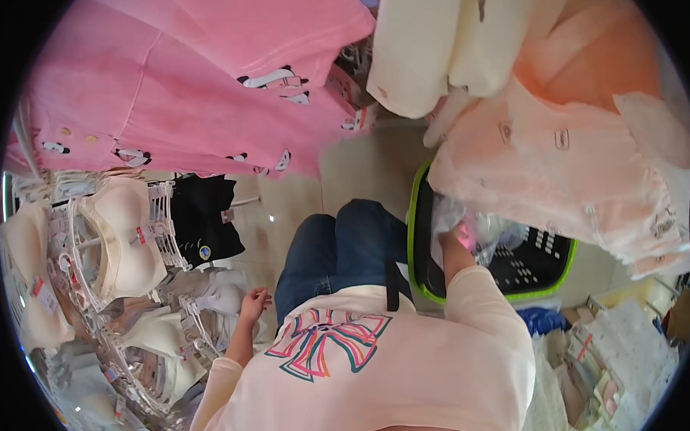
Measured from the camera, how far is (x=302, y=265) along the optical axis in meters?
0.544

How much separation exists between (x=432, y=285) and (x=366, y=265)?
193mm

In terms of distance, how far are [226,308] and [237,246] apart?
0.239 metres

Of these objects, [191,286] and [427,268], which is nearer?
[427,268]

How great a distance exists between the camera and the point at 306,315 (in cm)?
32.6

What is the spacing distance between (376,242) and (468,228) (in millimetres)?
318

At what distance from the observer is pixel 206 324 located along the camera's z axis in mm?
751

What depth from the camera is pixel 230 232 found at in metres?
0.784

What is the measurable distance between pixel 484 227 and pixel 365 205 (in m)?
0.411

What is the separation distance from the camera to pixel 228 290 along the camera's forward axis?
73.9 centimetres

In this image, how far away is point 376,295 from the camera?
16.74 inches

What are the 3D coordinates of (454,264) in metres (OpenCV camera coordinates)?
(0.225, 0.101, 0.433)

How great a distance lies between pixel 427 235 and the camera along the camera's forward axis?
1.676 ft

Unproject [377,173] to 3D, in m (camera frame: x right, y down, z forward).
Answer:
(0.133, -0.171, 0.929)

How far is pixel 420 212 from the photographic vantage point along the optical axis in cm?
52.3

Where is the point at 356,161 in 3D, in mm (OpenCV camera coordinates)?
(46, -220, 929)

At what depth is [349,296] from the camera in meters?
0.428

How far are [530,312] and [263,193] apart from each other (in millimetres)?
1448

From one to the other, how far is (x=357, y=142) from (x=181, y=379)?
1070 millimetres
